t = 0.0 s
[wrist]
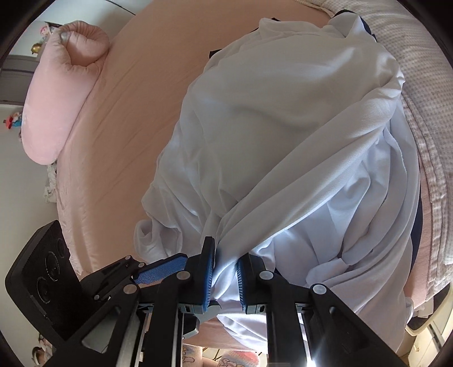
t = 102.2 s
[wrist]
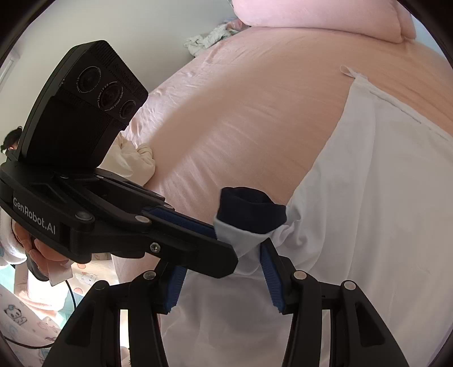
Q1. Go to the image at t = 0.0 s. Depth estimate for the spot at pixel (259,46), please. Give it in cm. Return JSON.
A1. {"value_cm": 11.0}

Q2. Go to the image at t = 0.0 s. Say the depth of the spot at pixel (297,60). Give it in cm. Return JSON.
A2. {"value_cm": 10.0}

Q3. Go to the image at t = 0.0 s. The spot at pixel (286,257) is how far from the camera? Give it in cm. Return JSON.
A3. {"value_cm": 13.3}

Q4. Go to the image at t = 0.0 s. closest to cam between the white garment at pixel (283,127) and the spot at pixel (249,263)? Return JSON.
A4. {"value": "spot at pixel (249,263)"}

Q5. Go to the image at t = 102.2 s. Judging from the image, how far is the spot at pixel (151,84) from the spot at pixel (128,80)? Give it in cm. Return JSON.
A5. {"value_cm": 191.1}

